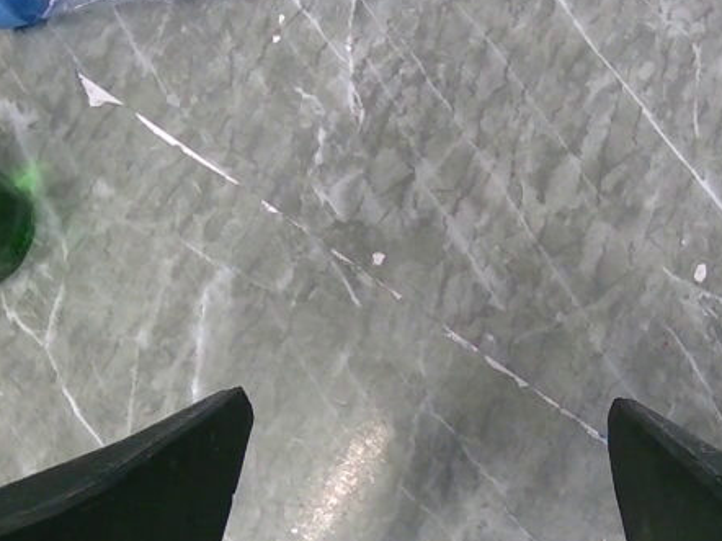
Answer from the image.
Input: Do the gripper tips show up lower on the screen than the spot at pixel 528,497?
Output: No.
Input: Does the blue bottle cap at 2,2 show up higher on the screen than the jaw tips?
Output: Yes.
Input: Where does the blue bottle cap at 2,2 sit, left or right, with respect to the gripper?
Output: Measured against the claw, the blue bottle cap at 2,2 lies left.
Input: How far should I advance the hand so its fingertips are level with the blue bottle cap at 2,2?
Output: The forward distance from the fingertips along the gripper's pointing direction to the blue bottle cap at 2,2 is 8.5 in.
